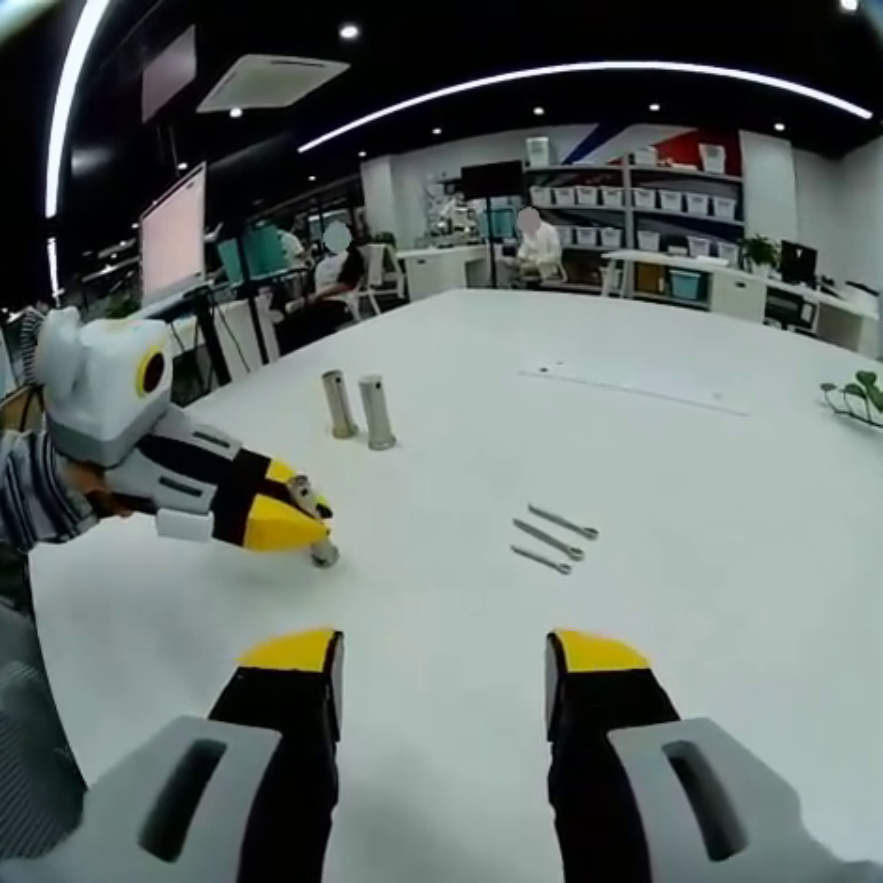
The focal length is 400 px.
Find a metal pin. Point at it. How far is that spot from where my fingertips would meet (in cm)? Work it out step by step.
Where the fingertips would meet: at (434, 640), depth: about 12.5 cm
Metal pin: at (384, 440), depth: about 35.5 cm
Ahead = object depth - fingertip depth = 35.5 - 12.5 = 23.0 cm
Right of the fingertips: about -3.8 cm
Down from the fingertips: about -7.8 cm
Distance = sqrt(ahead^2 + right^2 + down^2) = sqrt(23.0^2 + (-3.8)^2 + (-7.8)^2) = 24.6 cm
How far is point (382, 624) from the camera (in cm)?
19.9
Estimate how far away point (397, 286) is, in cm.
349.0
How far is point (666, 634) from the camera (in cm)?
16.2
